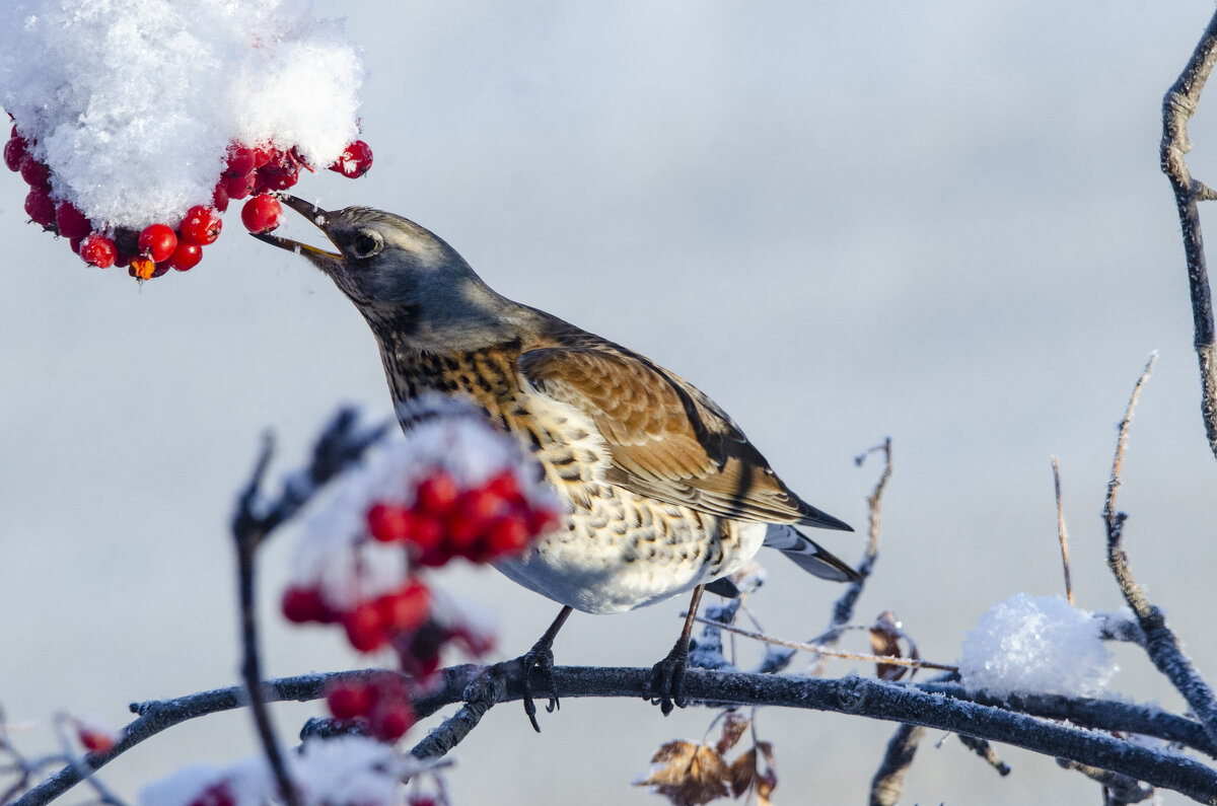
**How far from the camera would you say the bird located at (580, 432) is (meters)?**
0.603m

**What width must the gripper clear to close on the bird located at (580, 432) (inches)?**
3.4in

